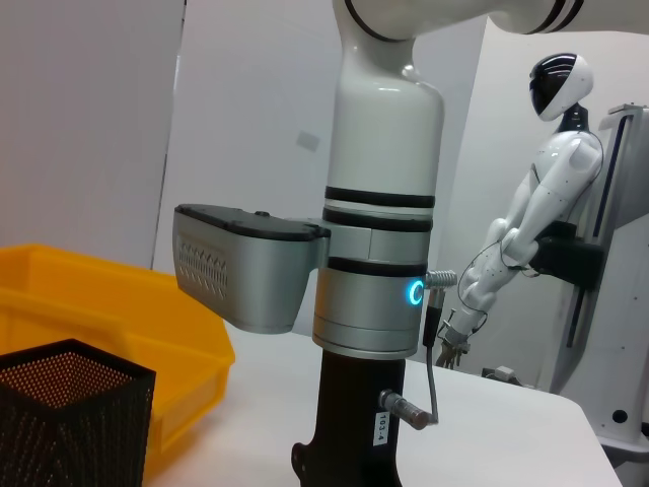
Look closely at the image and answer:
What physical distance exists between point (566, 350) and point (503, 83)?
1088 millimetres

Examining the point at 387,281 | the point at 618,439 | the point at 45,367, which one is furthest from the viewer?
the point at 618,439

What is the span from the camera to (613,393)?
78.35 inches

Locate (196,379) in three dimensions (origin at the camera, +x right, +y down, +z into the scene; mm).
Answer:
(-95, 104, 482)

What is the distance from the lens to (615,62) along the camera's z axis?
2.400m

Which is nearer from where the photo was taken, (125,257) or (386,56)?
(386,56)

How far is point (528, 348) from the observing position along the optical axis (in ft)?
8.542

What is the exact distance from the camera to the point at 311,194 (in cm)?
85.5

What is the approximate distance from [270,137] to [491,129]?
186.8 centimetres

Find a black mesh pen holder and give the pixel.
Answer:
(72, 406)

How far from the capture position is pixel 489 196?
2563mm

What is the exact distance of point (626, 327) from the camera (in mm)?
1952

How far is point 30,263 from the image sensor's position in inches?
22.73

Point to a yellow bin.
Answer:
(101,303)

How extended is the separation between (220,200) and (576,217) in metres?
1.489

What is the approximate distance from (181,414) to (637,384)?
6.226ft

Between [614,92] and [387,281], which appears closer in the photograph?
[387,281]

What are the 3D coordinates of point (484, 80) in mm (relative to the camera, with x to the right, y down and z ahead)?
(669, -668, 2509)

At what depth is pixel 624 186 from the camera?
6.244ft
